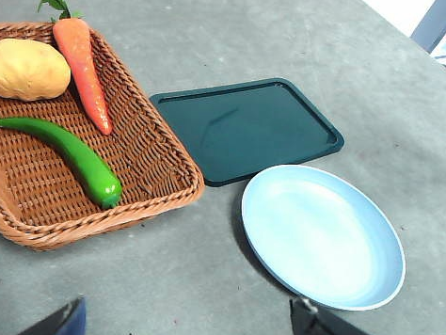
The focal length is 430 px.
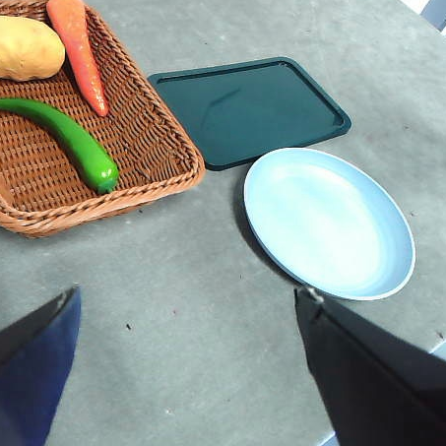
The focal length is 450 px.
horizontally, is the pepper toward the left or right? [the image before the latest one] left
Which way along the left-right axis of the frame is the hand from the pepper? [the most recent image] right
